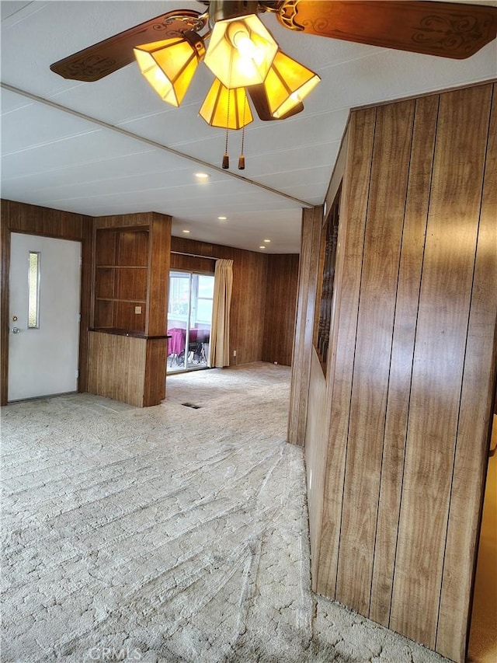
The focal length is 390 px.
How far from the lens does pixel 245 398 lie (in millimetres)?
5953

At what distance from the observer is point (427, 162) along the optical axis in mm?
1694

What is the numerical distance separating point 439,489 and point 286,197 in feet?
9.44

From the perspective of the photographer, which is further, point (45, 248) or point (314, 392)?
point (45, 248)

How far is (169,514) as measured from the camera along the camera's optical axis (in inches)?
105

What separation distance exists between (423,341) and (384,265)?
15.3 inches

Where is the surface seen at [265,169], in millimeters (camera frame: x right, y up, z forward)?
(126, 1220, 2953)

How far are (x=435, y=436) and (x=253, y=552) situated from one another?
130 centimetres

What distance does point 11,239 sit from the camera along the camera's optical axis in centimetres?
471

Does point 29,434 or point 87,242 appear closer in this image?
point 29,434

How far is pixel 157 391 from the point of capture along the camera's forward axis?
17.3 ft

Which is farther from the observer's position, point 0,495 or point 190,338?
point 190,338

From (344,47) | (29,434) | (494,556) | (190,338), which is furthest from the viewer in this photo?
(190,338)

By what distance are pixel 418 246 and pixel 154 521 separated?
2282mm

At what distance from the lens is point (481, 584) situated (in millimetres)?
2182

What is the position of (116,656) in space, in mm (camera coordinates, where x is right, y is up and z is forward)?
(-542, -1329, 1601)

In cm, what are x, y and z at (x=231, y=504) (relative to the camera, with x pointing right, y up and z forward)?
(-12, -125, 283)

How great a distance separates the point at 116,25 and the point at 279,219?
11.9 feet

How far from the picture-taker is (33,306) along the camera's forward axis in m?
5.03

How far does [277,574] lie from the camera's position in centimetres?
215

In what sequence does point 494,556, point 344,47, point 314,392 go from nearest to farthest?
point 344,47 → point 494,556 → point 314,392

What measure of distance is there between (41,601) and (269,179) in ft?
10.1

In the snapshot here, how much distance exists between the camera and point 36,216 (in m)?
4.90
